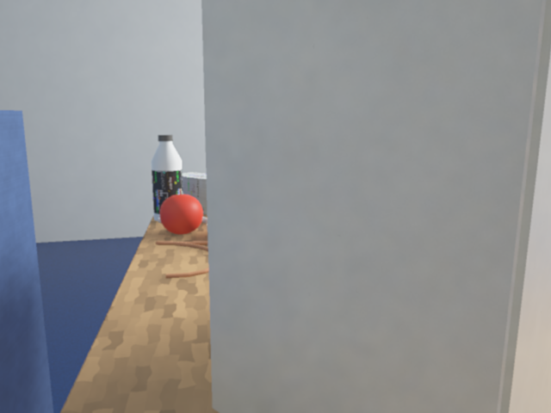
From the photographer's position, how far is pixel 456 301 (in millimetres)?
210

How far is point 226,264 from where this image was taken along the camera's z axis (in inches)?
12.10

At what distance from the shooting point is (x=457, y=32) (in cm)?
19.2

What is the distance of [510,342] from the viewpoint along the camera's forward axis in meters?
0.203

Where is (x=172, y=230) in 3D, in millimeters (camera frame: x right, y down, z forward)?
(-185, 43, 815)

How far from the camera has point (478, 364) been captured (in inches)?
8.17

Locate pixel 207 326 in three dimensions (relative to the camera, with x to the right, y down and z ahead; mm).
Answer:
(-71, 125, 474)

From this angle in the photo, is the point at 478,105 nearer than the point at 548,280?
Yes

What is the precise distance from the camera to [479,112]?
191 mm

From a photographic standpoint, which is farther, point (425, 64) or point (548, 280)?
point (548, 280)

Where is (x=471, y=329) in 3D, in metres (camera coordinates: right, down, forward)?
(0.088, 0.056, 0.207)

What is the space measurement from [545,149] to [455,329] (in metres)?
0.088

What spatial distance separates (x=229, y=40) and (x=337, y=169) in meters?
0.107

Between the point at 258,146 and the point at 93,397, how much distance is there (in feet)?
0.792

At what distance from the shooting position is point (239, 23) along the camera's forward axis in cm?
26.8

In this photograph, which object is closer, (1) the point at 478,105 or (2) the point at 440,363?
(1) the point at 478,105

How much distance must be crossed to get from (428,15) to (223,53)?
0.128 m

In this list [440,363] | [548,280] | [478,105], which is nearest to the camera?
[478,105]

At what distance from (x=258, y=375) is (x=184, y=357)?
5.25 inches

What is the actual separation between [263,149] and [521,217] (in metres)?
0.140

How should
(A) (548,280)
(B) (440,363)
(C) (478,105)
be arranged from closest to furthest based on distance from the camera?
(C) (478,105) < (B) (440,363) < (A) (548,280)

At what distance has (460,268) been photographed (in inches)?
8.12

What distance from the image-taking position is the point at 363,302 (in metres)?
0.242
